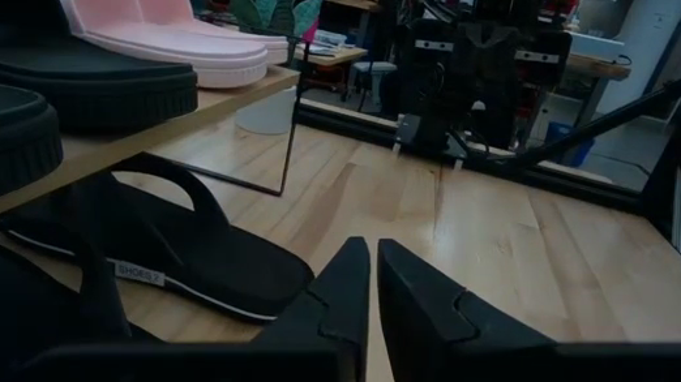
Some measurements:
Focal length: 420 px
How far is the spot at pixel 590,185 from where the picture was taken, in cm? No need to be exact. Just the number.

73

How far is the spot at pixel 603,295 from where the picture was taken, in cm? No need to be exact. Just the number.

45

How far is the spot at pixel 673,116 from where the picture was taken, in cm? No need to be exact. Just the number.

63

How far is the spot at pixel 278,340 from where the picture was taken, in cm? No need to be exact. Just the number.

6

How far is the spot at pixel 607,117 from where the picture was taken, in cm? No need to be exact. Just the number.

65

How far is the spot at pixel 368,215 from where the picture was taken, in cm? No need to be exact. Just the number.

50

